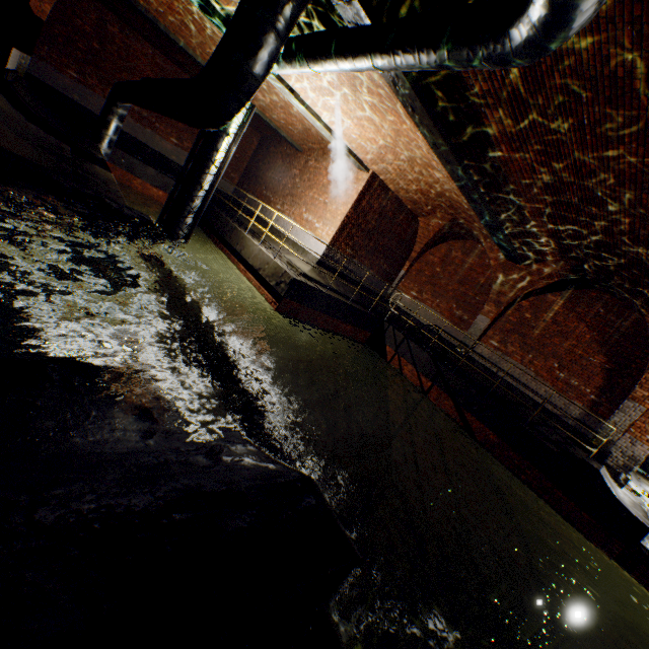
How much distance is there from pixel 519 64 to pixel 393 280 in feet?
40.4

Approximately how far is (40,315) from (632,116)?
22.6ft

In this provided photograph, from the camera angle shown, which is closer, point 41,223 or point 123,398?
point 123,398

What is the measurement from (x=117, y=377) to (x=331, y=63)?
6.55m

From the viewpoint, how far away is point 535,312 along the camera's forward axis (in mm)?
11703

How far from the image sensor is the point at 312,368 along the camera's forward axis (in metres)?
12.4

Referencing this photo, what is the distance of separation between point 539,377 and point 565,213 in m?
6.05

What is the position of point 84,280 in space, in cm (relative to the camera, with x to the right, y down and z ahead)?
(-238, -44, 321)

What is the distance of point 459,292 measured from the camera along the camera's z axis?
1377 centimetres

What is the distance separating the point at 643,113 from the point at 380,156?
7629 millimetres

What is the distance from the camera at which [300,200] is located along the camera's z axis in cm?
1447

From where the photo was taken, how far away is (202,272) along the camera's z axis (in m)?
14.1

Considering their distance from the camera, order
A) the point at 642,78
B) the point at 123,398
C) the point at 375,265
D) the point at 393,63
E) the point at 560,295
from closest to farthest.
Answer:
the point at 123,398 < the point at 642,78 < the point at 393,63 < the point at 560,295 < the point at 375,265

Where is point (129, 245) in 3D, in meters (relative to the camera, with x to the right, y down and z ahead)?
(-2.37, -0.95, 3.94)

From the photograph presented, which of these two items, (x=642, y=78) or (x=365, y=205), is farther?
(x=365, y=205)

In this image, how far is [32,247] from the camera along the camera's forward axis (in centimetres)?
287

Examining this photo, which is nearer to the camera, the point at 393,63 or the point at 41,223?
the point at 41,223

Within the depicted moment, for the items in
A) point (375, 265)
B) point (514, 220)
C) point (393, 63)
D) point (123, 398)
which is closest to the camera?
point (123, 398)

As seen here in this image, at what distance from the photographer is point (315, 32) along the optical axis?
245 inches

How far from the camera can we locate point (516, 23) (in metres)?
3.27

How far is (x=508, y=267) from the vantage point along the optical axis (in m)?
11.9

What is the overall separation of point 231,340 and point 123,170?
381 inches

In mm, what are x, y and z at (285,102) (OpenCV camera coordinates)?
(-1422, -8071, 11820)
